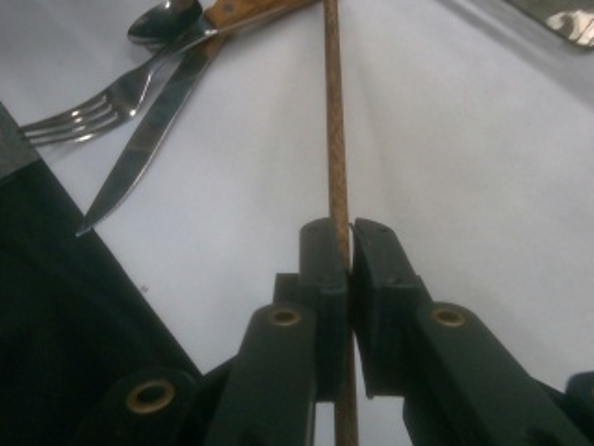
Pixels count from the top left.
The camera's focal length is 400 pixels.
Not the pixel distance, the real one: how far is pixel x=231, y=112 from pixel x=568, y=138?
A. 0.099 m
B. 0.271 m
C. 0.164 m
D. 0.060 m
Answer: C.
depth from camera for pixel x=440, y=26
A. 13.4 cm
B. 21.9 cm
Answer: B.
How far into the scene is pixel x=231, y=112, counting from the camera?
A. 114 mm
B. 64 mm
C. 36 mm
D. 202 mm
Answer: D.
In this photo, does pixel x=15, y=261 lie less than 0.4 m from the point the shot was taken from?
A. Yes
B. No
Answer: A.
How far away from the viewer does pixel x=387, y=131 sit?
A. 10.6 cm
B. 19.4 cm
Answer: B.
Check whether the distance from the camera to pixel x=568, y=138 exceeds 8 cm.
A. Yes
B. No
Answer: A.
